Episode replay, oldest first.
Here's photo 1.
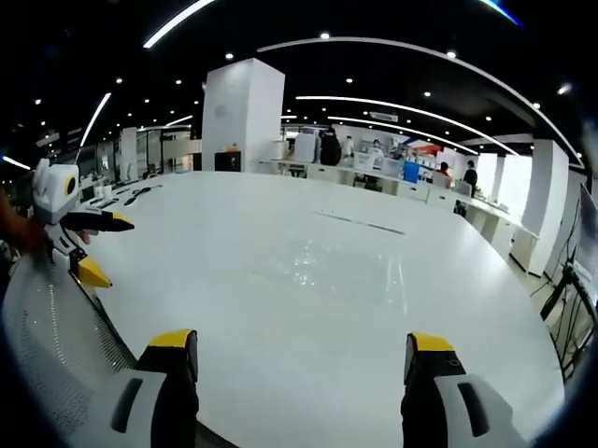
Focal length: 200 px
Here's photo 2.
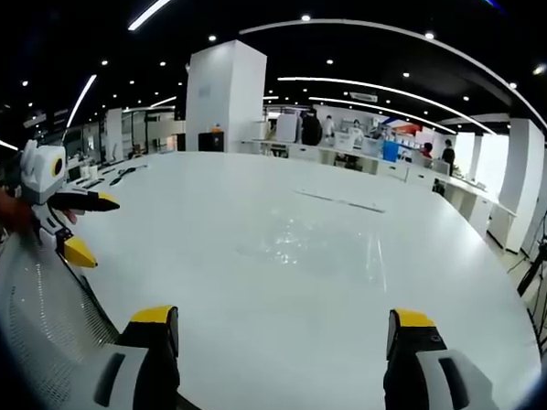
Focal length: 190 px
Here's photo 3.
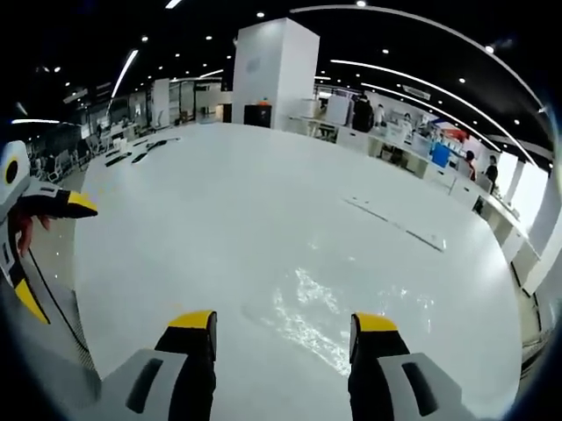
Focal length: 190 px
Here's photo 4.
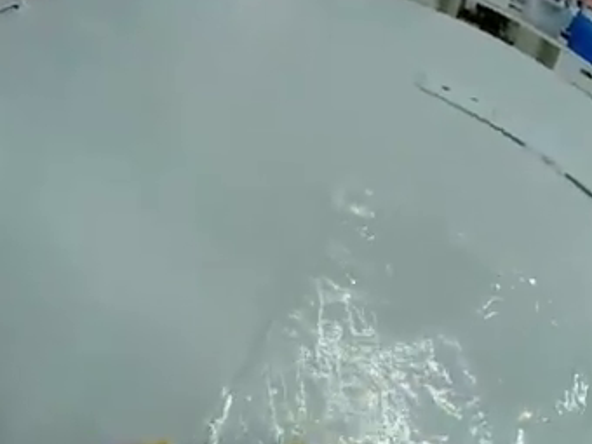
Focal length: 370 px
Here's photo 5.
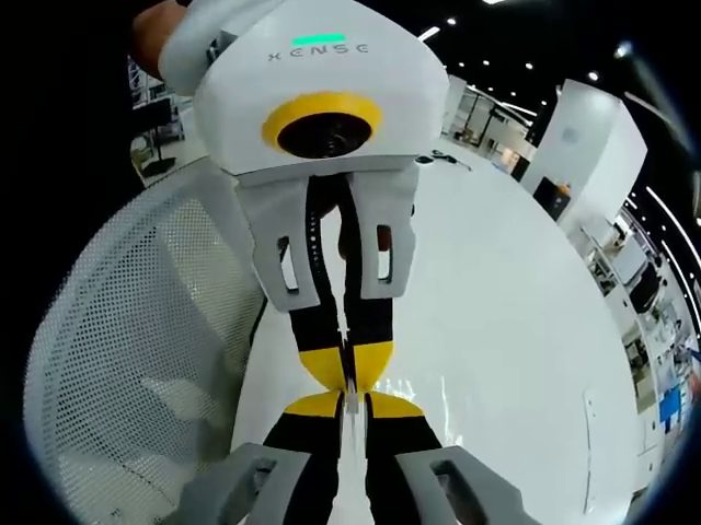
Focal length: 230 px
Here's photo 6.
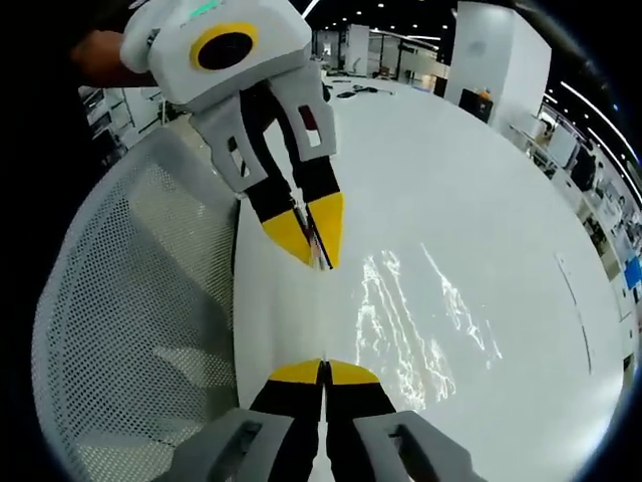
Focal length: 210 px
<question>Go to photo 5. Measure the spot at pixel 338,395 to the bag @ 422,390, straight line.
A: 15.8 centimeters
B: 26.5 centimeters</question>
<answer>A: 15.8 centimeters</answer>
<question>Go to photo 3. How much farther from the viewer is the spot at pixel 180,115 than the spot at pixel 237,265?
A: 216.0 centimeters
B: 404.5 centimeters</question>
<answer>B: 404.5 centimeters</answer>
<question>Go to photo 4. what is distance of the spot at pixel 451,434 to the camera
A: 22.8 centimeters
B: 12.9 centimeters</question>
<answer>B: 12.9 centimeters</answer>
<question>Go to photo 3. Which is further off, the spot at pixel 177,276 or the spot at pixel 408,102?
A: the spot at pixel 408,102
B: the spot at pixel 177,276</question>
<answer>A: the spot at pixel 408,102</answer>
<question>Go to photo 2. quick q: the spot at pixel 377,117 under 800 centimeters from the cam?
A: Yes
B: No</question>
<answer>A: Yes</answer>
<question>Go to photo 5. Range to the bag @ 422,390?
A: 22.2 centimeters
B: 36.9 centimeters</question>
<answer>A: 22.2 centimeters</answer>
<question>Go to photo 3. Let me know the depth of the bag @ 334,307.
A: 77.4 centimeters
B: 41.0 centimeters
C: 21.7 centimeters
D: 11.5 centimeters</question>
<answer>C: 21.7 centimeters</answer>
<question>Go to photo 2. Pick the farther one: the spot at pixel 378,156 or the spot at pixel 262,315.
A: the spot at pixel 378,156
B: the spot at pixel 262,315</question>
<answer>A: the spot at pixel 378,156</answer>
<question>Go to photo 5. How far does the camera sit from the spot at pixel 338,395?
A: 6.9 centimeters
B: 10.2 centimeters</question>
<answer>B: 10.2 centimeters</answer>
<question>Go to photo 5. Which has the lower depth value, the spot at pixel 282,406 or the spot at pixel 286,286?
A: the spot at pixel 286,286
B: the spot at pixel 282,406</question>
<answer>A: the spot at pixel 286,286</answer>
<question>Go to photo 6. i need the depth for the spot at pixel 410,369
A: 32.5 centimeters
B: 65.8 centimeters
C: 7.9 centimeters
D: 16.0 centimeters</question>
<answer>D: 16.0 centimeters</answer>
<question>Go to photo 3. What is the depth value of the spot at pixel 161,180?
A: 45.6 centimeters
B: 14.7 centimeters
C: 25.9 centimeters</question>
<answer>A: 45.6 centimeters</answer>
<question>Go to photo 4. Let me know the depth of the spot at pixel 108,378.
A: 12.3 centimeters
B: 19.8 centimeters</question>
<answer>A: 12.3 centimeters</answer>
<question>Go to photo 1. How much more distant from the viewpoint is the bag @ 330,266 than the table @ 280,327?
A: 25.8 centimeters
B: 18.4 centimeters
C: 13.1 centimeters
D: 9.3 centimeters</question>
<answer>C: 13.1 centimeters</answer>
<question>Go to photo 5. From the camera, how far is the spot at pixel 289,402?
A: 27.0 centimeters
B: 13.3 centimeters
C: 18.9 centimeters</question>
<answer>C: 18.9 centimeters</answer>
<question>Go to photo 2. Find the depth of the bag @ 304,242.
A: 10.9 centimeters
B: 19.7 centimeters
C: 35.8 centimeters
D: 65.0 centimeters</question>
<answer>C: 35.8 centimeters</answer>
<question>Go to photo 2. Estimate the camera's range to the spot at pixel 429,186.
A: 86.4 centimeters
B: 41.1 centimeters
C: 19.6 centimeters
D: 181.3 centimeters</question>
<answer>D: 181.3 centimeters</answer>
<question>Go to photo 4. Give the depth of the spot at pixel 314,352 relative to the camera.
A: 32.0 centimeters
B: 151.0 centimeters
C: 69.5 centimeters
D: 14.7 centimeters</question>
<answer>D: 14.7 centimeters</answer>
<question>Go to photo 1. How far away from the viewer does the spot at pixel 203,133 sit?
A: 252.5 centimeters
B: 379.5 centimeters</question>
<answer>A: 252.5 centimeters</answer>
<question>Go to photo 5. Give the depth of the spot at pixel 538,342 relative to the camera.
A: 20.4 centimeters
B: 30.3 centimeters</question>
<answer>B: 30.3 centimeters</answer>
